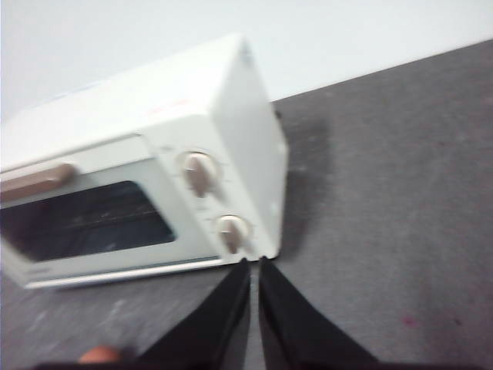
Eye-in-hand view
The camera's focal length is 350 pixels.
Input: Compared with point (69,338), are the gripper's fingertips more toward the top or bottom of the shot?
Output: The gripper's fingertips are nearer the top of the shot than point (69,338).
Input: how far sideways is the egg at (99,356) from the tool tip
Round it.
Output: For the egg at (99,356): 15 cm to the left.
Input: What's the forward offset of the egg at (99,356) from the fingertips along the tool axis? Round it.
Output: 15 cm more.
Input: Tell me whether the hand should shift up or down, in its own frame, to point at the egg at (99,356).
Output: For pointing at the egg at (99,356), the required vertical shift in the end effector's frame is down.
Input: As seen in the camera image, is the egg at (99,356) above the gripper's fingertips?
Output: No.
